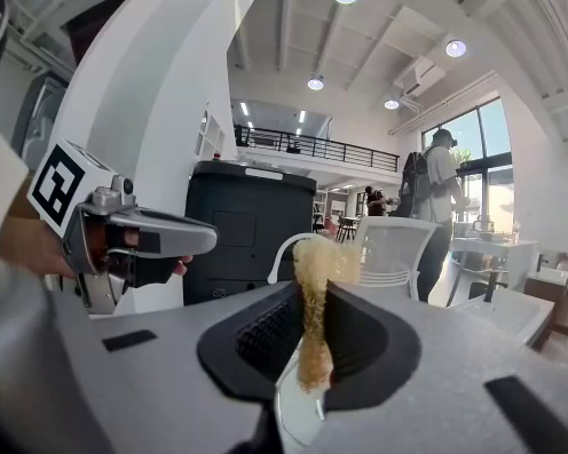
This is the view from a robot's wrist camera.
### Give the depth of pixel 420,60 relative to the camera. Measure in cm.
roughly 215.4 cm

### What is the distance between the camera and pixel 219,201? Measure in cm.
roughly 60.6 cm

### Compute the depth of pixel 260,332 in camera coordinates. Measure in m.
roughly 0.077 m

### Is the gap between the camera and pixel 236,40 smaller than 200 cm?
no

